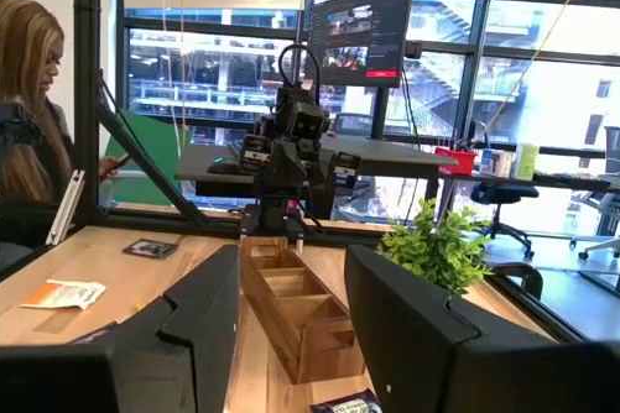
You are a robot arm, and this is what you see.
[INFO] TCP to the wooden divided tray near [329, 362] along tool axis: 0.210 metres
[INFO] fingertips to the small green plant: 0.376 metres
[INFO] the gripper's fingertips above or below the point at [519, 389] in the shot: above
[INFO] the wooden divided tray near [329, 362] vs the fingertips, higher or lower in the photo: lower
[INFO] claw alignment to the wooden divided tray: right: 0.055 metres; down: 0.237 metres
